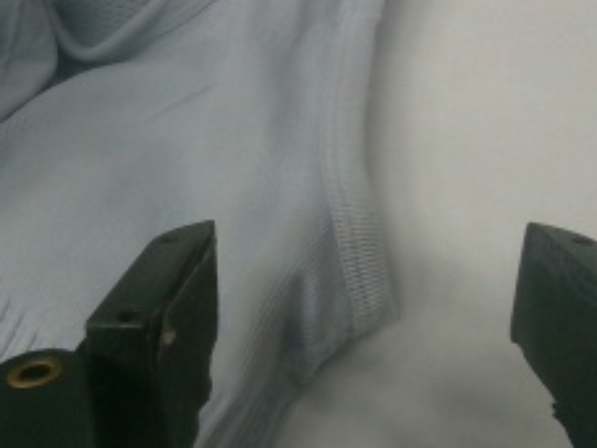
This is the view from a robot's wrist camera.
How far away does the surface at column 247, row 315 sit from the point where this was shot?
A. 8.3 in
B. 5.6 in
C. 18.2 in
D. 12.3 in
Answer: B
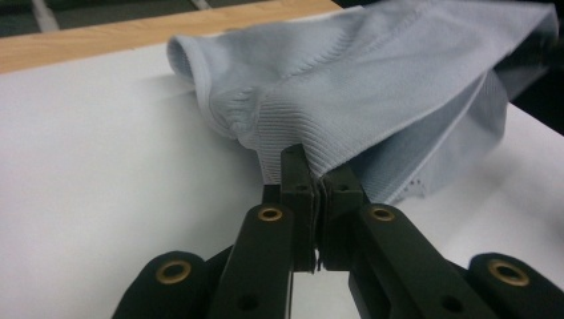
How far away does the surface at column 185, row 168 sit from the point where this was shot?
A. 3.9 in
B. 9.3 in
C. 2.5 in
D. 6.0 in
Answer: B
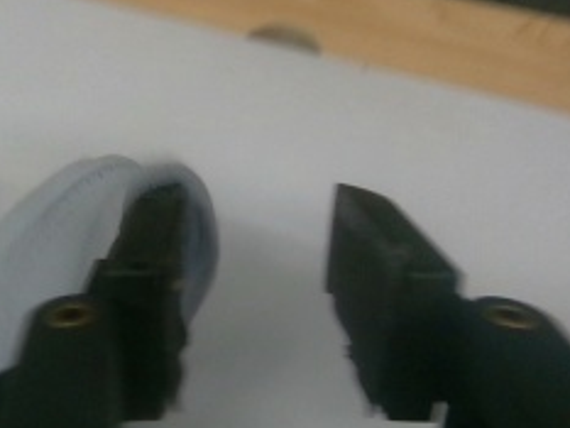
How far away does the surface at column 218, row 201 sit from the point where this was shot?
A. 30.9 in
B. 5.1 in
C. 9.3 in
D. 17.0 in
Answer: C
